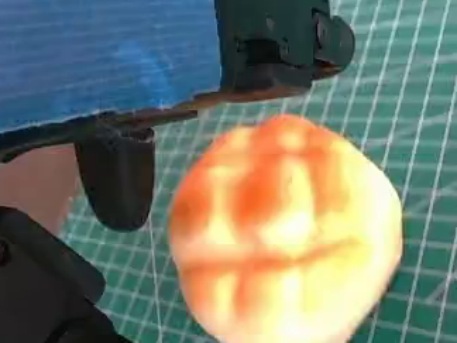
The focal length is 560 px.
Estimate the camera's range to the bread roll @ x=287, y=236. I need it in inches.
Around 6.1 inches.
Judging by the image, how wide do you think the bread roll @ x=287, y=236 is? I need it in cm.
Around 7.1 centimetres.
